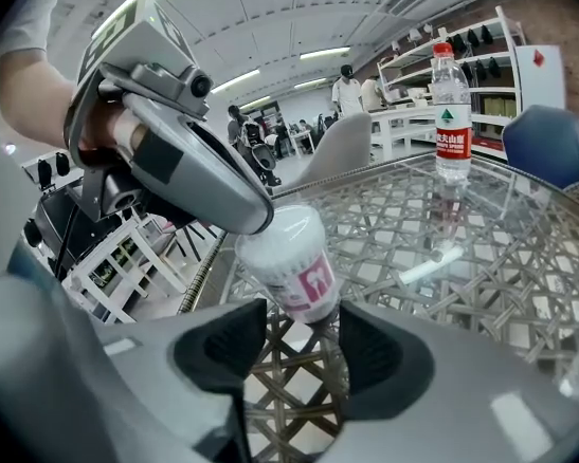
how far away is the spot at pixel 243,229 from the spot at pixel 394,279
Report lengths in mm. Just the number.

138

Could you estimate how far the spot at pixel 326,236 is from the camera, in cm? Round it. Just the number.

22

